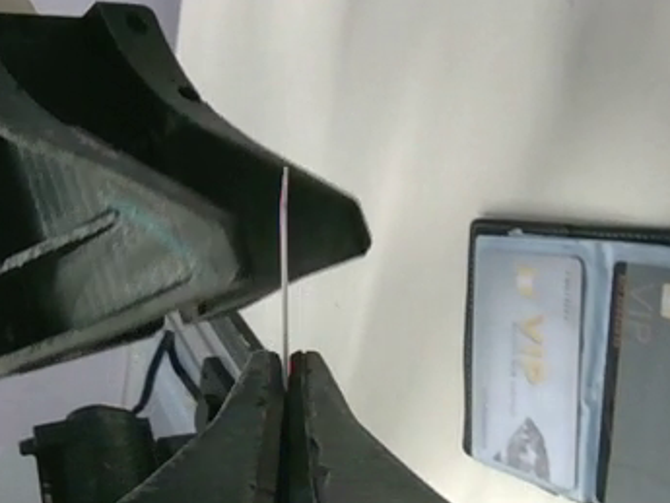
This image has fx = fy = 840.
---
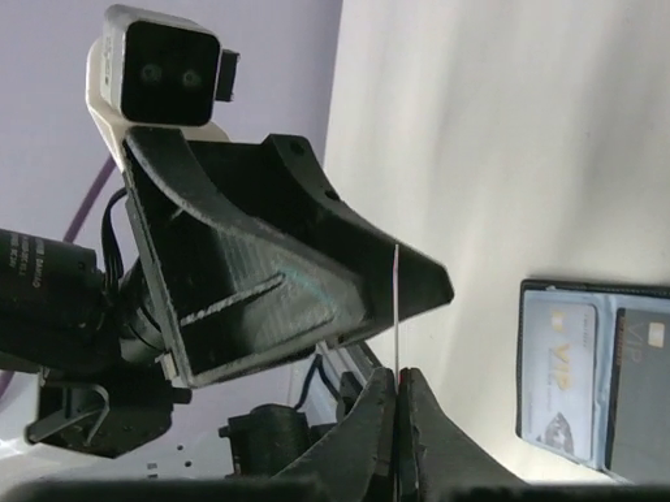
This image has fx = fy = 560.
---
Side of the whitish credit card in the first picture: right.
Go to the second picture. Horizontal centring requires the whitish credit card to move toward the left.
